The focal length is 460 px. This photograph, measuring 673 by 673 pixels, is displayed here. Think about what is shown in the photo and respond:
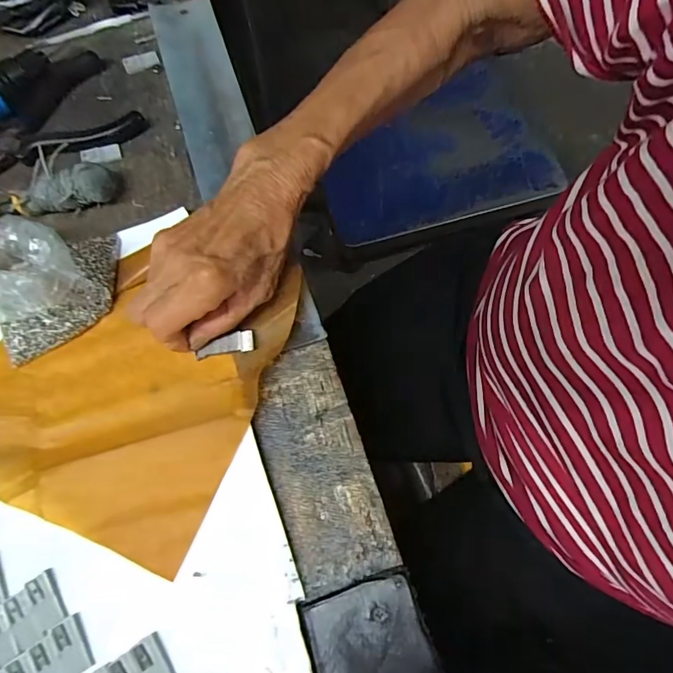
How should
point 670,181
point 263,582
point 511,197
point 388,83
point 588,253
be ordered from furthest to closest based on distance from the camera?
point 511,197
point 388,83
point 263,582
point 588,253
point 670,181

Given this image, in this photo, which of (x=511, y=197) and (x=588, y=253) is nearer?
(x=588, y=253)

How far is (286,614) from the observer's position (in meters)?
0.246

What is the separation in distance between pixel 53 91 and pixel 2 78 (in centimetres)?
3.4

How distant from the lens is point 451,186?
0.990 meters

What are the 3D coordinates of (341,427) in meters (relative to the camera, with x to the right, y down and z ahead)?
(0.003, 0.056, 0.282)

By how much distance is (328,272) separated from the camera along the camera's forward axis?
3.495 feet

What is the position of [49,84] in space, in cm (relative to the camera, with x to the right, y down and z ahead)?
(-23.4, -20.6, 37.4)

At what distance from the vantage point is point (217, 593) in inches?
9.75

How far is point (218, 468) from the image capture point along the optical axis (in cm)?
26.3

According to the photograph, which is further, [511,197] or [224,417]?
[511,197]

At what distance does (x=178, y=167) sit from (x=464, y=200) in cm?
74.8

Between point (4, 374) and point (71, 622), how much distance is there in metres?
0.156

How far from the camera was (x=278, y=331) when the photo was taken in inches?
11.20

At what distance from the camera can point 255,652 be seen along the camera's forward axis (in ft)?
0.792

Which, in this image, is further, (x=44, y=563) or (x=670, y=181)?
(x=44, y=563)

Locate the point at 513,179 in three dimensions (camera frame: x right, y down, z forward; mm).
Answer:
(381, -338, 988)

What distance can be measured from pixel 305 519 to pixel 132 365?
0.148 m

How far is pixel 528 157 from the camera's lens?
40.13 inches

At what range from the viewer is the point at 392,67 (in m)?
0.280

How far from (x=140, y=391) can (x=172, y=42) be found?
0.306 metres

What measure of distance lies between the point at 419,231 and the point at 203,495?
80.2cm

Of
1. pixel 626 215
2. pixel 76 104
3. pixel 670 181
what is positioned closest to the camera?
pixel 670 181
